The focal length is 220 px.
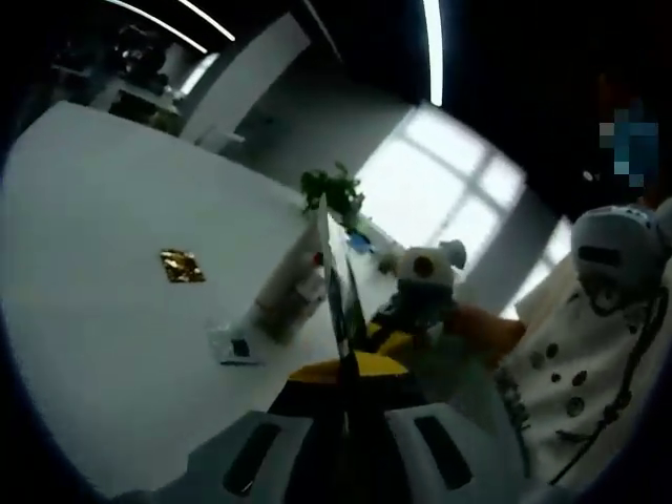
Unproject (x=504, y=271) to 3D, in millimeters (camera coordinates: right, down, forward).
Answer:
(1942, 242, 2124)

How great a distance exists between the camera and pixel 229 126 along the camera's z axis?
239.9 centimetres

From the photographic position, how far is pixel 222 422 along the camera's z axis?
0.132m

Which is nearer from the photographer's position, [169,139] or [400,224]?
[169,139]

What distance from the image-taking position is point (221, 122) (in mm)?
2235

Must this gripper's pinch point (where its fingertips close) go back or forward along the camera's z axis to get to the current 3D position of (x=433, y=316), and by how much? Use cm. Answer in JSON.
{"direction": "forward", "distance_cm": 10.2}

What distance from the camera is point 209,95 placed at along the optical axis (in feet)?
5.877

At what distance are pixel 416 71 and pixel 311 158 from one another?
80.52 inches

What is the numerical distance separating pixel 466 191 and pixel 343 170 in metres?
1.831

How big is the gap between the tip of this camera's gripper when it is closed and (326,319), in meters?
0.316

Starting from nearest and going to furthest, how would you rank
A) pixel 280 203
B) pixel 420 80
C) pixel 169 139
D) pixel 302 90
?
pixel 169 139 < pixel 280 203 < pixel 420 80 < pixel 302 90

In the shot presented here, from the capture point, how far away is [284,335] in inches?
11.56

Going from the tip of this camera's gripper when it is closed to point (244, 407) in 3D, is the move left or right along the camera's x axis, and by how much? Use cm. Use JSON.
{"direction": "left", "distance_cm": 9.2}

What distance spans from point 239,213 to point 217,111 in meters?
2.536

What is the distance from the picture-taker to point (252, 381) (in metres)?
0.199

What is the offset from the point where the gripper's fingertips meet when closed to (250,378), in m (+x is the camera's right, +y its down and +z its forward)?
(-0.097, 0.089, 0.077)

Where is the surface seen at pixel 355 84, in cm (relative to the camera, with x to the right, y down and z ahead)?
(21.0, -242.8, 259.1)

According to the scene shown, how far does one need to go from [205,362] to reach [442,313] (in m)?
0.268

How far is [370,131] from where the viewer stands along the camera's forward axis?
2560mm

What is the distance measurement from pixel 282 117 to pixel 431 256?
11.164 feet

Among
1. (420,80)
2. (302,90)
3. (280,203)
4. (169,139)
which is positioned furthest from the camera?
(302,90)

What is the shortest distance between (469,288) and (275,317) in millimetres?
2556

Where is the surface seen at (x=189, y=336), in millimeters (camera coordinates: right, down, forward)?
(-163, 92, 187)

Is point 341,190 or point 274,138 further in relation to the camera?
point 274,138

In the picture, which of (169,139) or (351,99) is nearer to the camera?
(169,139)

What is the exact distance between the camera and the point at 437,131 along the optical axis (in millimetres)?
2346

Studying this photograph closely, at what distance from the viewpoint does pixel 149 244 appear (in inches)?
9.30
